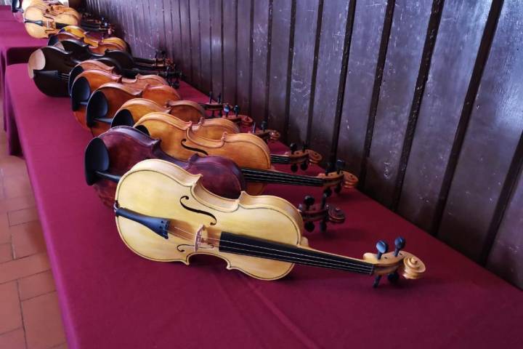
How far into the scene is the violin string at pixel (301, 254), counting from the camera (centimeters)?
About 92.3 centimeters from the camera.

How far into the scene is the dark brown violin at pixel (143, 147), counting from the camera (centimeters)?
About 110.4 centimeters from the camera.

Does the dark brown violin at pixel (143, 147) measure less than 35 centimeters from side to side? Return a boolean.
True

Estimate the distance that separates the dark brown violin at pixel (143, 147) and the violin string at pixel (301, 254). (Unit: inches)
Just about 16.5 inches.

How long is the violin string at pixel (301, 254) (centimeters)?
Roughly 37.5 centimeters at its longest.

